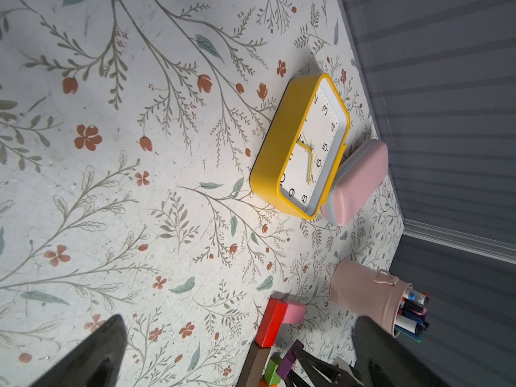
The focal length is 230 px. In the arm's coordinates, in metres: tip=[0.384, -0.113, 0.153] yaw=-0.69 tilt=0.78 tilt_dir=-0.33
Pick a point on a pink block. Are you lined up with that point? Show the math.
Pink block: pixel (295, 313)
Going straight down, the gripper lands at: (133, 236)
Gap right in the image ≈ 0.215 m
Gap up in the image ≈ -0.170 m
Image right, in the arm's axes = (cos(yaw), sin(yaw)) = (cos(-0.69), sin(-0.69)) = (0.771, -0.637)
Image up, in the arm's axes = (-sin(yaw), cos(yaw)) = (0.637, 0.771)
Move = gap right * image right + gap up * image up = 0.215 * (0.771, -0.637) + (-0.170) * (0.637, 0.771) = (0.057, -0.268) m
Goal = tip + move = (0.384, -0.113) + (0.057, -0.268) = (0.441, -0.381) m
Distance to move = sqrt(0.057^2 + (-0.268)^2) = 0.274 m
Lined up (within 0.02 m)? 0.274 >= 0.02, so no
